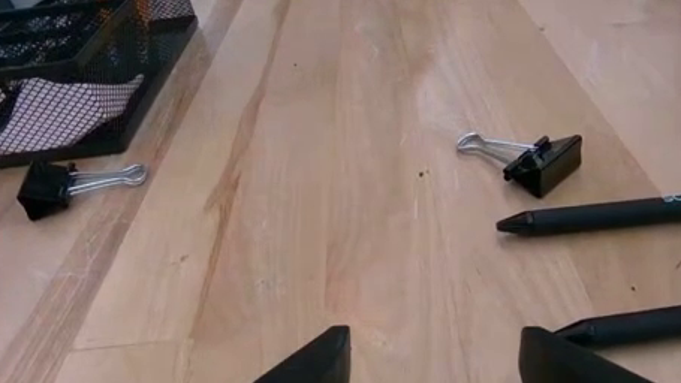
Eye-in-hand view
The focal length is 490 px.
### Should a centred tool travel towards or away from the left side of the frame to grab the binder clip at pixel column 547, row 162?
away from

### In a top-bottom mirrored copy of this photo, which side shows the organizer at pixel column 45, row 97, left or right?
left

